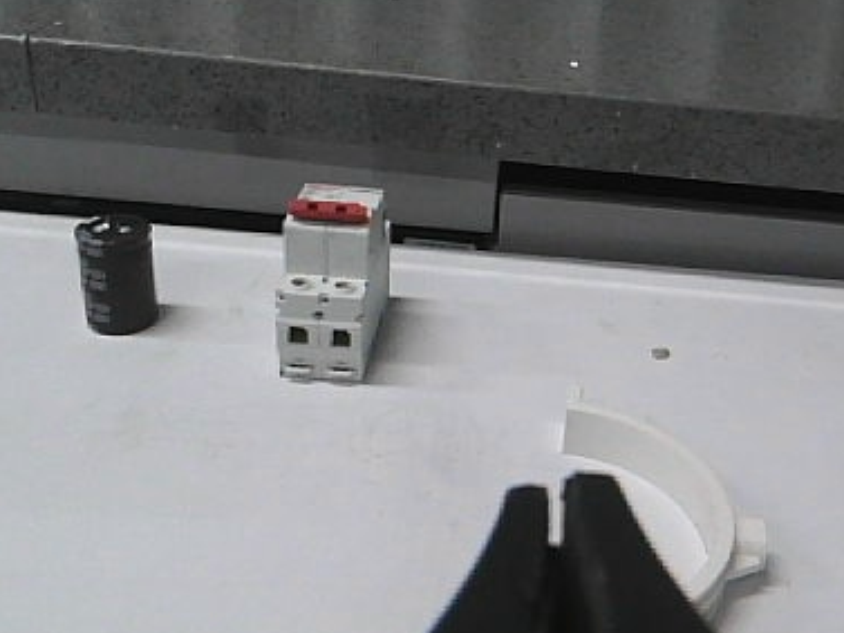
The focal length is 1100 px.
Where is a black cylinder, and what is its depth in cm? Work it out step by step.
Location: (115, 244)
Edges: (111, 215), (121, 333)
Size in the image = √((121 − 111)² + (333 − 215)²) = 118 px
Physical size ≈ 5.3 cm
Depth = focal length × physical size / size in the image = 1100 × 5.3 / 118 = 49.4 cm
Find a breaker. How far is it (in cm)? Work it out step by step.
Location: (334, 224)
Edges: (328, 378), (337, 186)
Size in the image = √((337 − 328)² + (378 − 186)²) = 192 px
Physical size ≈ 8.2 cm
Depth = focal length × physical size / size in the image = 1100 × 8.2 / 192 = 47.0 cm
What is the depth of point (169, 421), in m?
0.44
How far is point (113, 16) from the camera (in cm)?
58.4
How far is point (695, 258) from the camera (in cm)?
59.8
